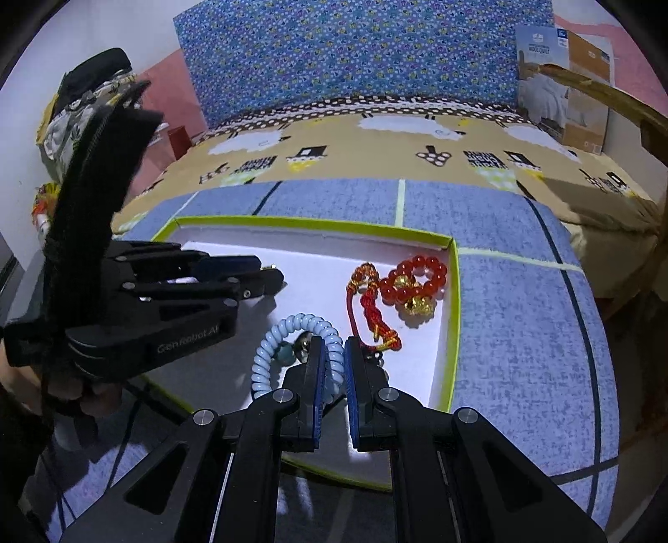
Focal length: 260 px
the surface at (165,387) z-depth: 143 mm
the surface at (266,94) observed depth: 1025 mm
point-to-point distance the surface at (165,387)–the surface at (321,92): 1310 mm
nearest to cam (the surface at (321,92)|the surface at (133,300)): the surface at (133,300)
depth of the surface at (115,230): 510 mm
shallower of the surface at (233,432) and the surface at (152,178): the surface at (233,432)
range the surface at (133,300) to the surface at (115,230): 681 mm
